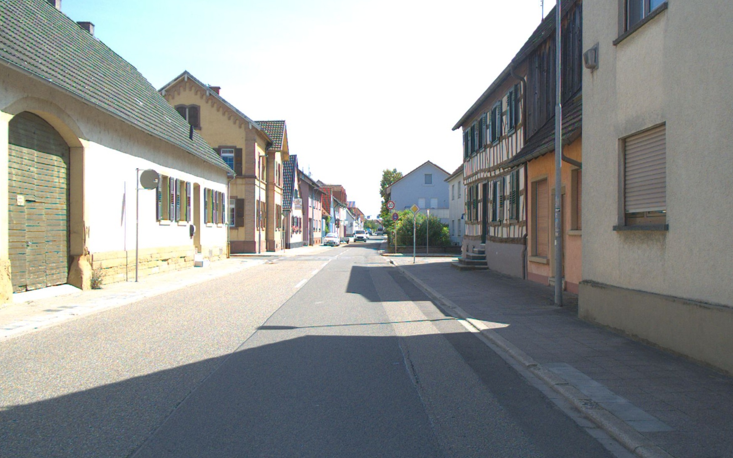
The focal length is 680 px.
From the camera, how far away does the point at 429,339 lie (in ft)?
31.9

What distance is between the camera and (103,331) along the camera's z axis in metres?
10.5

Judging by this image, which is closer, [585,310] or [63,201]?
[585,310]

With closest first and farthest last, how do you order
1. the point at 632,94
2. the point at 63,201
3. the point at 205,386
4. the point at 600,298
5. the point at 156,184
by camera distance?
the point at 205,386, the point at 632,94, the point at 600,298, the point at 63,201, the point at 156,184

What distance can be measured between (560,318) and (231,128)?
37.8 meters

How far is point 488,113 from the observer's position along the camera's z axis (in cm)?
2647

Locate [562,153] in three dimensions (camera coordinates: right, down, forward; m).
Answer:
(4.08, -1.50, 14.03)

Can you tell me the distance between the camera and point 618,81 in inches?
397

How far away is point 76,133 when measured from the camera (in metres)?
16.6

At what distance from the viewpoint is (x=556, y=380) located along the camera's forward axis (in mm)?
6976

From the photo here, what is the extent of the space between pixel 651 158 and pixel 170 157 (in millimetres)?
19275

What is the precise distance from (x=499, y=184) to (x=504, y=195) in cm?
153

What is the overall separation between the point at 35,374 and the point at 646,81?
8.32m

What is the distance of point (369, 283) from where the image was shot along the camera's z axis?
815 inches

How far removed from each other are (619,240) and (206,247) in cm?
2344

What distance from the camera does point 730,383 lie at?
6623mm

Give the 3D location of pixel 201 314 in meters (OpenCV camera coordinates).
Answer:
(-3.03, 1.51, 12.51)

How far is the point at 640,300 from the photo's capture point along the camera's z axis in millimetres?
9206

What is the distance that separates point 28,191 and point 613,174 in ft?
39.4

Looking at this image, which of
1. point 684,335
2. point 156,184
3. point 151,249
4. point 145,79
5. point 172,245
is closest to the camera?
point 684,335

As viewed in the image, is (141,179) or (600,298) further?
(141,179)

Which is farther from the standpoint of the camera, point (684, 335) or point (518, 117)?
point (518, 117)

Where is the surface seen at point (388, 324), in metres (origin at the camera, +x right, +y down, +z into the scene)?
(0.37, 1.52, 11.27)
